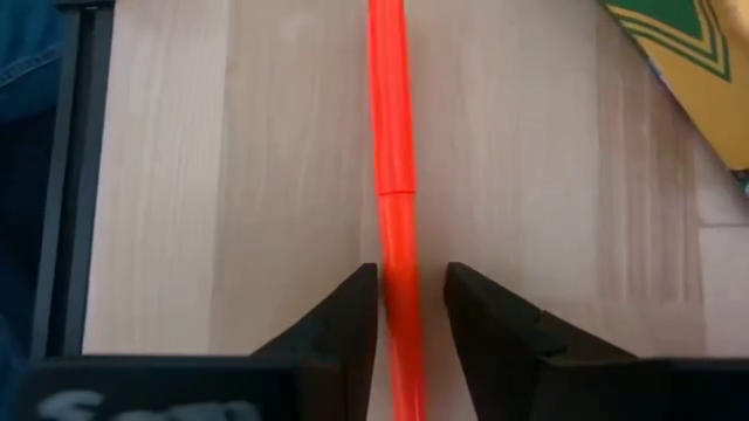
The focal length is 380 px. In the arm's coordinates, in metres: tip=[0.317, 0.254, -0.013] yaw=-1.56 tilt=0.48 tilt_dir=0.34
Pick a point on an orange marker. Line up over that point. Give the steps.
Orange marker: at (389, 41)
Spot straight below the gripper: (413, 276)
Gap right in the image ≈ -0.004 m
Gap up in the image ≈ 0.059 m
Image right, in the arm's axes = (cos(yaw), sin(yaw)) = (cos(-1.56), sin(-1.56)) = (0.011, -1.000)
Image up, in the arm's axes = (-sin(yaw), cos(yaw)) = (1.000, 0.011)
Move = gap right × image right + gap up × image up = -0.004 × (0.011, -1.000) + 0.059 × (1.000, 0.011) = (0.059, 0.005) m
Goal = tip + move = (0.317, 0.254) + (0.059, 0.005) = (0.376, 0.259) m
Length of the move = √(0.059² + 0.005²) = 0.059 m
Lined up already (within 0.02 m)? 0.059 ≥ 0.02, so no
